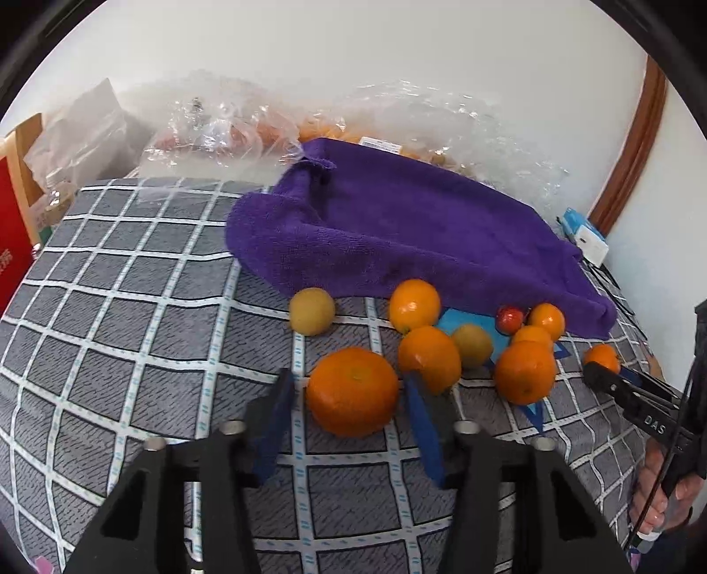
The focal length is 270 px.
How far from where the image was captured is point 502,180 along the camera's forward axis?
0.357 m

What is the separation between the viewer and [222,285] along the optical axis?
0.476ft

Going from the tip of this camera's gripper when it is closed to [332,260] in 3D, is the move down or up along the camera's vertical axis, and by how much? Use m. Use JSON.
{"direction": "up", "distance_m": 0.059}

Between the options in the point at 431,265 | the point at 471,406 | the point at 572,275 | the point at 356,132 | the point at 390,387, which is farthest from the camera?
the point at 356,132

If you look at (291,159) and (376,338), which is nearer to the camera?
(376,338)

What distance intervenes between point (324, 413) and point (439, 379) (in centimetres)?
5.7

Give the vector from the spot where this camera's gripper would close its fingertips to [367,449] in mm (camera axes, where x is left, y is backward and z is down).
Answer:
(-8, 22, 28)

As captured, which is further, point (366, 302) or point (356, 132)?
point (356, 132)

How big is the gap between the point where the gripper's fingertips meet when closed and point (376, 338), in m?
0.032

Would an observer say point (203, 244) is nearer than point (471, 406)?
No

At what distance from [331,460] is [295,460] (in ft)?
0.050

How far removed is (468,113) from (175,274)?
388 mm

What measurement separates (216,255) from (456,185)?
11.69 inches

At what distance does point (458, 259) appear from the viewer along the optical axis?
160mm

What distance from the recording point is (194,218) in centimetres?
18.0

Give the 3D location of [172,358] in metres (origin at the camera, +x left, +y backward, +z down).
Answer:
(0.087, -0.111, 0.025)

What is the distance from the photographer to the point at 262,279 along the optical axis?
0.144 m

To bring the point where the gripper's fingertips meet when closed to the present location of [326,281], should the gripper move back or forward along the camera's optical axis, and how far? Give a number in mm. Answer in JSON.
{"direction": "forward", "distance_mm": 20}

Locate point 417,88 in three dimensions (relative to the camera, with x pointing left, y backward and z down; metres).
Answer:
(-0.097, -0.288, -0.313)

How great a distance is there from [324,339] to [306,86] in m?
0.426

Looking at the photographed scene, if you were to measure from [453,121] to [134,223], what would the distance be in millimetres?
458

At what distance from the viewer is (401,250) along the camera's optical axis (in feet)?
0.492

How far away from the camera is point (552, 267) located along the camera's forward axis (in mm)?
277

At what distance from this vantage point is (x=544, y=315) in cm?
17.1

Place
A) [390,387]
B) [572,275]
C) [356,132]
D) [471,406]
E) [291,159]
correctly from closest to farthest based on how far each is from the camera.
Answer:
[390,387] → [471,406] → [291,159] → [572,275] → [356,132]

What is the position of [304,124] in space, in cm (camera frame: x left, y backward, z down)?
(6.7, -32.8, -26.5)

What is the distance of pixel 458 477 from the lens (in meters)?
0.061
